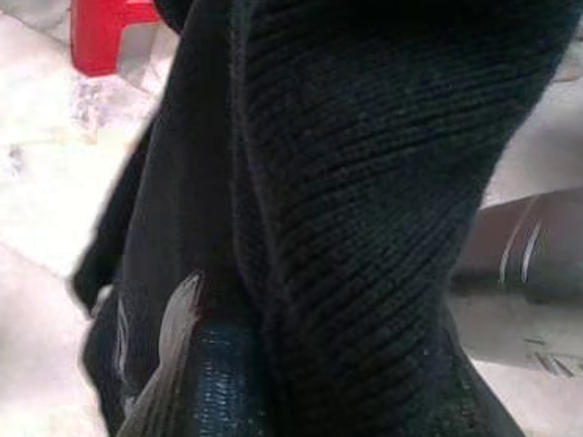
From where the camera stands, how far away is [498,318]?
12.59 inches

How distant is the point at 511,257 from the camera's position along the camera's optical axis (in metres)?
0.307

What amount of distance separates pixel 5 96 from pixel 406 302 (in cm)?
94.4

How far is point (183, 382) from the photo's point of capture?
0.192 feet

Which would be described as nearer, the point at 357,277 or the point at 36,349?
the point at 357,277

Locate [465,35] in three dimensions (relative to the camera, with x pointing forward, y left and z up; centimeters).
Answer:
(5.8, -1.5, 1.6)

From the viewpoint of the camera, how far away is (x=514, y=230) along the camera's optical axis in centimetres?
31.2

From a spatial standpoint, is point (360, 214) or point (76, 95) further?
point (76, 95)

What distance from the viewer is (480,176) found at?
2.39 inches

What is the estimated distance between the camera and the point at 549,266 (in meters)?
0.291

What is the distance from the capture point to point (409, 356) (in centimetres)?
5.6

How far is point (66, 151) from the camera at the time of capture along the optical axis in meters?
0.877

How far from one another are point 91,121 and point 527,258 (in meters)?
0.743

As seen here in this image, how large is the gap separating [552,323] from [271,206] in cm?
26.9

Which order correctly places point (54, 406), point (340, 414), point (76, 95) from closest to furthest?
point (340, 414) → point (54, 406) → point (76, 95)

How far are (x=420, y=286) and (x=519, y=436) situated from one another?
0.062ft

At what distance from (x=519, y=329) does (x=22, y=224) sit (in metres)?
0.682

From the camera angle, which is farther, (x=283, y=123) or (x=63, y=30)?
(x=63, y=30)

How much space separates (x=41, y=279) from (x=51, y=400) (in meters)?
0.154

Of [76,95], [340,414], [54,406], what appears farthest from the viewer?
[76,95]

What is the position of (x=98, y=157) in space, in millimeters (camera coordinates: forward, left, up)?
(887, 272, 85)

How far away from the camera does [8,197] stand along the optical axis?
0.823 meters

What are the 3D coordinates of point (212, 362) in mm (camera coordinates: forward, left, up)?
(60, 8, -14)
